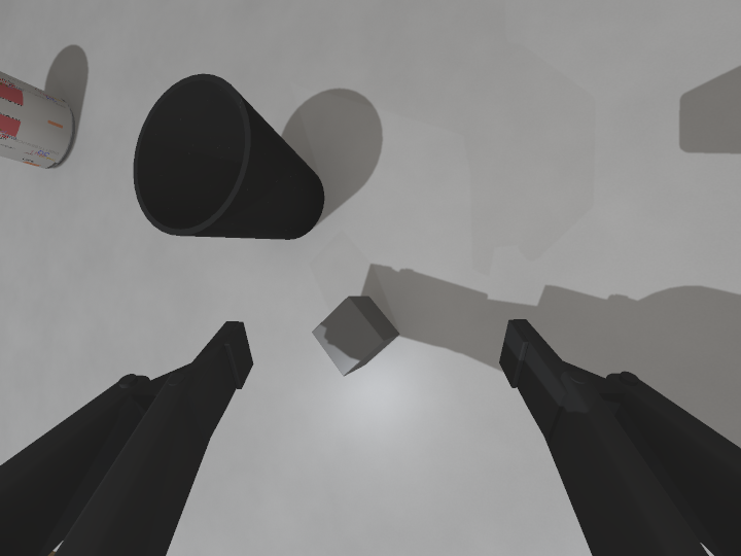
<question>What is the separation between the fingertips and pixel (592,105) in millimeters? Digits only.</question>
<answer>157</answer>
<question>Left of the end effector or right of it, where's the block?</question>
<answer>left</answer>
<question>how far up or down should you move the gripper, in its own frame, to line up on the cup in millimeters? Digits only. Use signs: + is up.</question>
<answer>58</answer>
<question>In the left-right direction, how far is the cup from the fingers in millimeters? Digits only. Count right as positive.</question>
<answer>-99</answer>
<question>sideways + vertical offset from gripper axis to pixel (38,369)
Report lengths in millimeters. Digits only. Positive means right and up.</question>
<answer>[-345, -149]</answer>
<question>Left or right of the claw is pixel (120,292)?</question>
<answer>left</answer>
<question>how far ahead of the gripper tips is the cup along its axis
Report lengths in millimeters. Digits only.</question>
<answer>91</answer>
